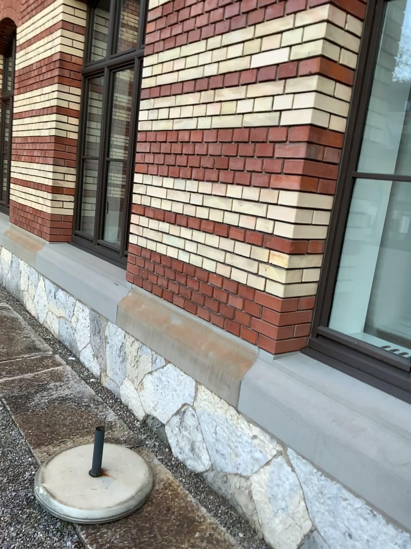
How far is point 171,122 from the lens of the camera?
111 inches

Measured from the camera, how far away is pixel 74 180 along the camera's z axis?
4762mm

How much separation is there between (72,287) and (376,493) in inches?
118

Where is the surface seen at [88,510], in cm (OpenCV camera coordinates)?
(-54, 111, 208)

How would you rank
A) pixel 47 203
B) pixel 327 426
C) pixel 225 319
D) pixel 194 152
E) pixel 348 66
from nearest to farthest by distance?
pixel 327 426, pixel 348 66, pixel 225 319, pixel 194 152, pixel 47 203

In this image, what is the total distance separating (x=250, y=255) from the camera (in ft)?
7.52

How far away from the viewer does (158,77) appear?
2.94 meters

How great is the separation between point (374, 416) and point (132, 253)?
6.68 ft

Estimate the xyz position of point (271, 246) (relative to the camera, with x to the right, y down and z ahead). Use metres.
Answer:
(0.32, -0.11, 2.19)

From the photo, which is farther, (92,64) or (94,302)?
(92,64)

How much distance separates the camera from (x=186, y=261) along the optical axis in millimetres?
2732

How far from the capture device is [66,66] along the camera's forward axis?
4.53 m

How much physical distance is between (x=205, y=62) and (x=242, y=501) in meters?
2.33

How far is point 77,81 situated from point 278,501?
164 inches

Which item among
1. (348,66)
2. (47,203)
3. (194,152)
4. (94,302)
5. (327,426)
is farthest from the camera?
(47,203)

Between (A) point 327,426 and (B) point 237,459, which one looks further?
(B) point 237,459

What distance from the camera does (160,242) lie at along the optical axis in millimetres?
2961

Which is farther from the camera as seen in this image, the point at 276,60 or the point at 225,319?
the point at 225,319

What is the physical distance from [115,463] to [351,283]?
161cm

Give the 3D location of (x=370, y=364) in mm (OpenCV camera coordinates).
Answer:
(745, 431, 2037)

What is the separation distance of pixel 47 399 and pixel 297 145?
2.35 meters

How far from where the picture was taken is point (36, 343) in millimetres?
4035

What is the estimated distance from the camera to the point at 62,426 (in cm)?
279
